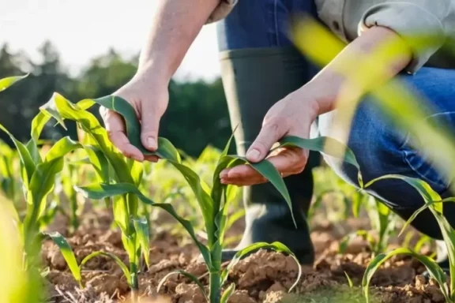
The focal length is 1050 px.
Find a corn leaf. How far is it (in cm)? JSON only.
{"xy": [160, 152], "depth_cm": 142.0}
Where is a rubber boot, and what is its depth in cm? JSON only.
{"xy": [246, 118], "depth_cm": 193.4}
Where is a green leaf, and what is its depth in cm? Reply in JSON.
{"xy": [132, 189], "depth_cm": 138.1}
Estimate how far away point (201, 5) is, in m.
1.69
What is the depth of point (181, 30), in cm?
165.4
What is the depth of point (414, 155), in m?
1.72
